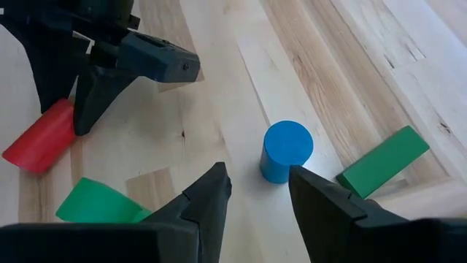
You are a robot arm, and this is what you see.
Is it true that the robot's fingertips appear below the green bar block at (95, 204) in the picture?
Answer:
No.
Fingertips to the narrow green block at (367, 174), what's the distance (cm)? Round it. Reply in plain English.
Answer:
From the end effector fingertips to the narrow green block at (367, 174) it is 11 centimeters.
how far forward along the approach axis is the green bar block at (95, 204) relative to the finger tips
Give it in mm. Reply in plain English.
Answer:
Moving straight along its axis, the tool tip reaches the level of the green bar block at (95, 204) after 49 millimeters.
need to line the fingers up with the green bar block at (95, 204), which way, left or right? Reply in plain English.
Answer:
In this image, the green bar block at (95, 204) sits on the gripper's left.
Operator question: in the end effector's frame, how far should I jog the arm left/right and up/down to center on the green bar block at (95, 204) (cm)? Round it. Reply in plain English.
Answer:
The sideways and vertical offset from the gripper's axis to the green bar block at (95, 204) is 12 centimeters to the left and 6 centimeters down.
